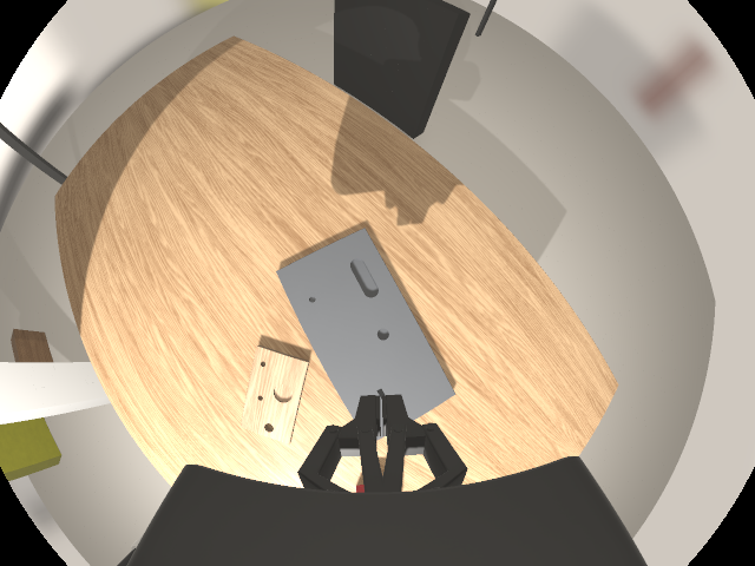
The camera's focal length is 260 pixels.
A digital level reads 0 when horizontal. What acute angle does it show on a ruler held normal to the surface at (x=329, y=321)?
90°
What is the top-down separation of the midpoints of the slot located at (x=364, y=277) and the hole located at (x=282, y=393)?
14.3 cm
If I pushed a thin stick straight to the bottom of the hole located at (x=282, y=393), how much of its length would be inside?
0.4 cm
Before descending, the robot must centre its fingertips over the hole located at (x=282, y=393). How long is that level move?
8.7 cm
